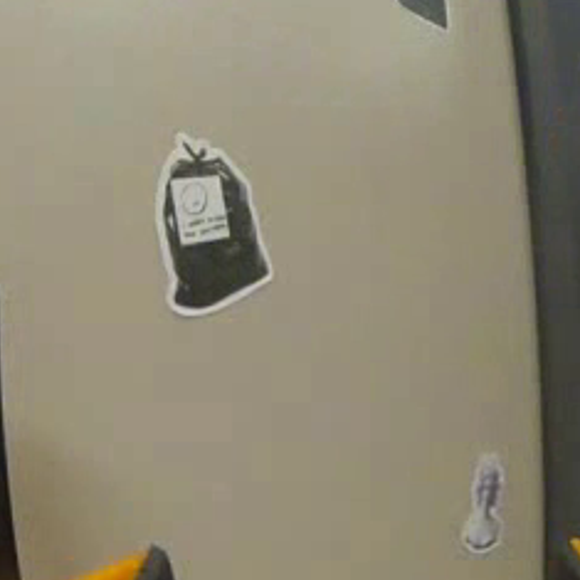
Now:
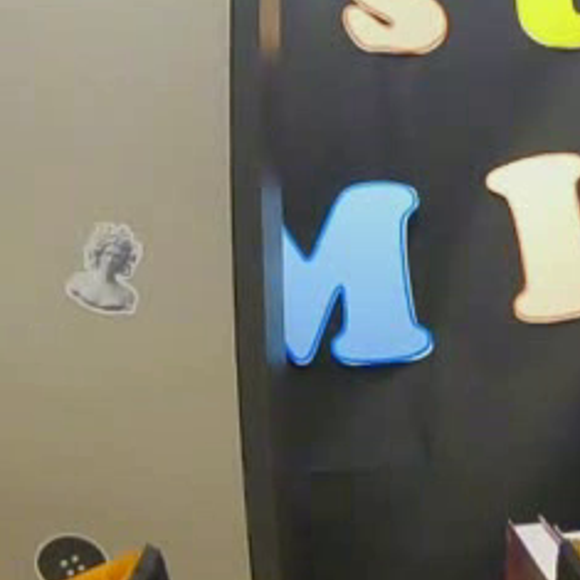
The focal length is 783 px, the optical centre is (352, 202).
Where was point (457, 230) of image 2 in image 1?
[575, 338]
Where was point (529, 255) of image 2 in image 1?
out of view
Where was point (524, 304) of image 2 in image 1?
out of view
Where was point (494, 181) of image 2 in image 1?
out of view
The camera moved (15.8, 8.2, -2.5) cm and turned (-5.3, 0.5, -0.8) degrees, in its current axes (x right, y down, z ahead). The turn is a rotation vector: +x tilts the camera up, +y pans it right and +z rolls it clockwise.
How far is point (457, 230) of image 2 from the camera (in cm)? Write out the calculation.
In image 1: (575, 338)
Lens distortion: too large to triangulate
Estimated depth ~ 111.3 cm
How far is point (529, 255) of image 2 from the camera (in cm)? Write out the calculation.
In image 1: out of view, so can't triangulate
Estimated depth ~ 110.0 cm
